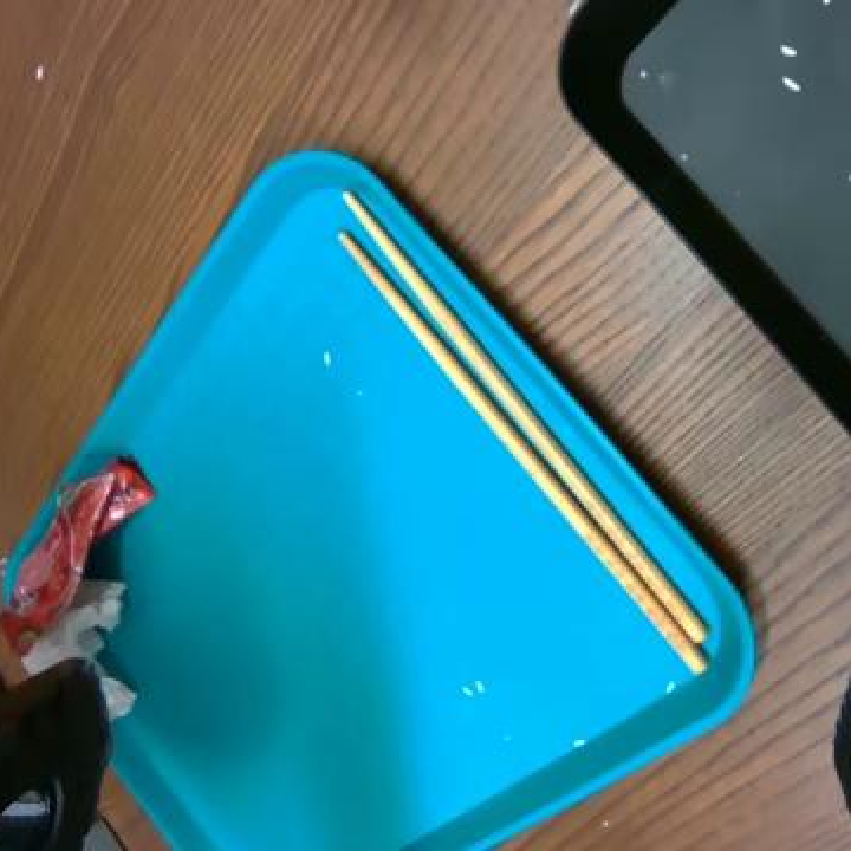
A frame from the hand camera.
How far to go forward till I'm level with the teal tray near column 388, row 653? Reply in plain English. 9.3 inches in the pointing direction.
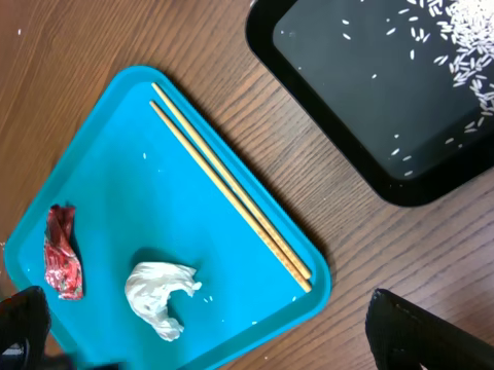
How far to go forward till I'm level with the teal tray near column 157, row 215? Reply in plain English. 10.1 inches in the pointing direction.
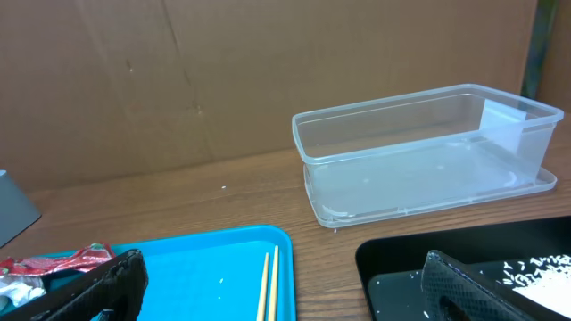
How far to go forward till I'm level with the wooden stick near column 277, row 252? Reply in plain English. 7.9 inches in the pointing direction.
